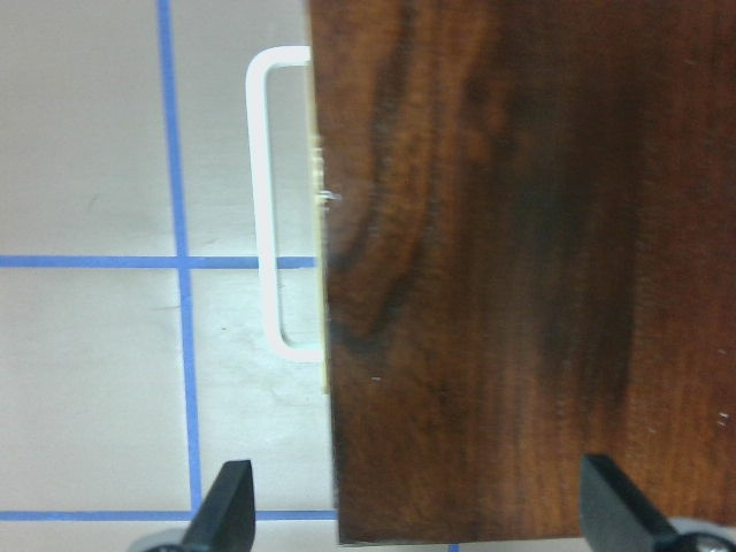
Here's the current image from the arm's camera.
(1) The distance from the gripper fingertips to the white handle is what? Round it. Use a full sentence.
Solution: Right now, the white handle is 36 cm from the gripper tips.
